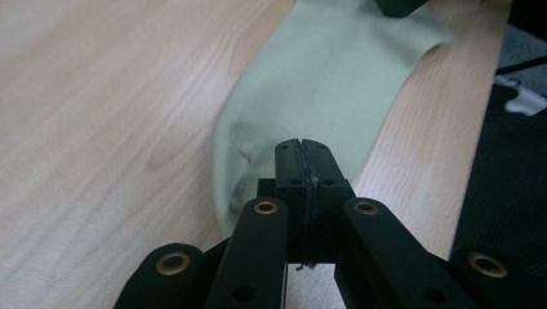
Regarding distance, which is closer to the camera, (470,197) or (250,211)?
(250,211)

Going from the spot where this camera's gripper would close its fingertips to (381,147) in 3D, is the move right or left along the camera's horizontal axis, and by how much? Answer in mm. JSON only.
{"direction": "right", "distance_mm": 42}

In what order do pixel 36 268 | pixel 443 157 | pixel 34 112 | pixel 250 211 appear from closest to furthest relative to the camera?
pixel 250 211 → pixel 36 268 → pixel 34 112 → pixel 443 157

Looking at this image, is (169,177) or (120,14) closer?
(169,177)

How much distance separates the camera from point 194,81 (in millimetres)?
134

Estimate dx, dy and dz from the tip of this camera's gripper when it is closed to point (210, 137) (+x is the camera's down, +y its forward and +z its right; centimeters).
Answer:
(-1.5, 0.3, -3.6)

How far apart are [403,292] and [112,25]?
16.5cm

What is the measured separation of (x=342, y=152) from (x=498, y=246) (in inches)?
4.28

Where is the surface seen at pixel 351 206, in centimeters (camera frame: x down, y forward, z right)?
(1.3, 7.1, 2.0)

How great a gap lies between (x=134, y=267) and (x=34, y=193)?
4.7 cm

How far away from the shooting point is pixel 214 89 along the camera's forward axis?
13.4 centimetres

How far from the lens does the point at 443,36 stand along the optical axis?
16.2 cm

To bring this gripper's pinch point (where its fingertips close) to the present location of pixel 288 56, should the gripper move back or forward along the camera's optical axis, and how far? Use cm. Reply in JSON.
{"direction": "forward", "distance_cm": 2.3}

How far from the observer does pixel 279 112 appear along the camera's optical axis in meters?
0.119

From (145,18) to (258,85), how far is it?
0.251ft

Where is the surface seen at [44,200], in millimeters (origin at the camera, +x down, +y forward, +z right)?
(17, 103, -85)

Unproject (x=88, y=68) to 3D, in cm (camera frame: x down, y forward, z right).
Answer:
(-4.0, 12.8, -8.5)

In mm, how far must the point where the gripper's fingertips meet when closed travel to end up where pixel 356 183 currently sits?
30

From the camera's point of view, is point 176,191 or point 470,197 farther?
point 470,197

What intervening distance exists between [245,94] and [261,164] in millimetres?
33

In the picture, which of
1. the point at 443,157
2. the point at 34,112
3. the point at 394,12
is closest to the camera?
the point at 34,112

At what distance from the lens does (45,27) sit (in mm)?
133

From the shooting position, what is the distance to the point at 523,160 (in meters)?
0.173

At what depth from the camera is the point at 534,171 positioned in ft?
0.563

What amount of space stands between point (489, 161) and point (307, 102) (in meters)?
0.127

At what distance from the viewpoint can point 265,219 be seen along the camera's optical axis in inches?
2.61

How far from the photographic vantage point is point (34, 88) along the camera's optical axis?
0.393ft
